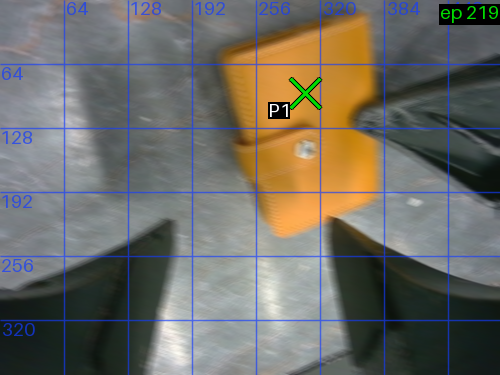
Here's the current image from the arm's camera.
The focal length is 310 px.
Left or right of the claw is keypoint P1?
Right, as far as I can tell.

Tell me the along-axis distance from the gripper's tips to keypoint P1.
Roughly 47 mm.

